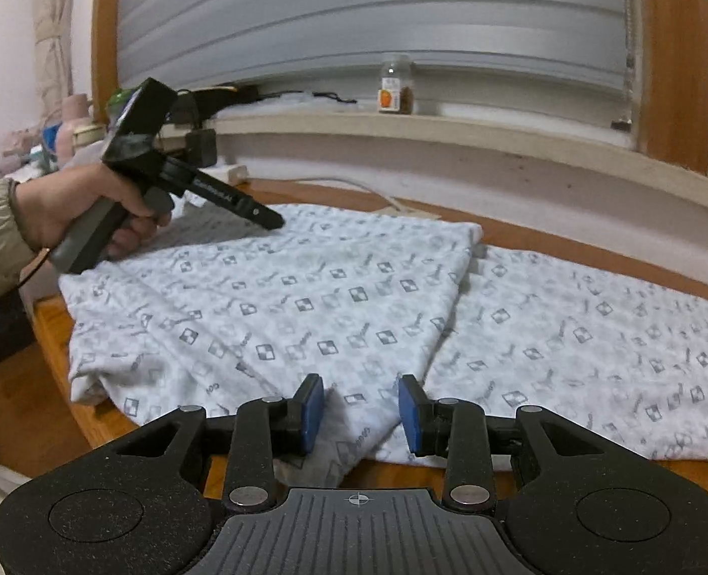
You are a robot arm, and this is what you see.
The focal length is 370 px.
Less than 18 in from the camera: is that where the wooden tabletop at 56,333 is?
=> yep
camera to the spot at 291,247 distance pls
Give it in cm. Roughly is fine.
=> 29 cm
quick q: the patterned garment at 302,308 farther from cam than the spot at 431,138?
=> nope
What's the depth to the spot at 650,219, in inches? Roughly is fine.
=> 12 in
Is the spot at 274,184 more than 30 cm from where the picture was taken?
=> yep
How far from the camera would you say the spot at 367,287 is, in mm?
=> 244 mm
